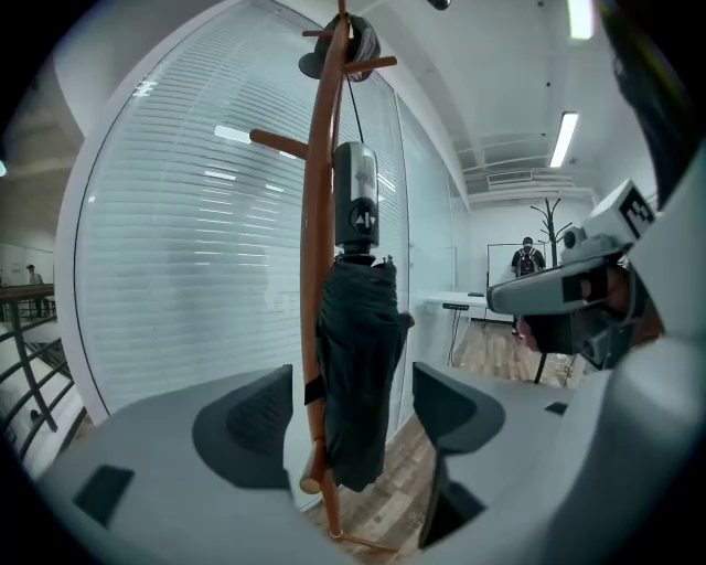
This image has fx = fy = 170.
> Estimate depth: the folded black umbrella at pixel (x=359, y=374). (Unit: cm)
9.5 centimetres
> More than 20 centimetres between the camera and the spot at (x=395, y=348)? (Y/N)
N
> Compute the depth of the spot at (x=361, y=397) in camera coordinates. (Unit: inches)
3.8 inches
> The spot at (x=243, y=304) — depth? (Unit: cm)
32.5 centimetres
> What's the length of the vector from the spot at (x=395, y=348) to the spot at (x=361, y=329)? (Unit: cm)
2.7 centimetres
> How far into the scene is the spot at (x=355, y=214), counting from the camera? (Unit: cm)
10.3 centimetres
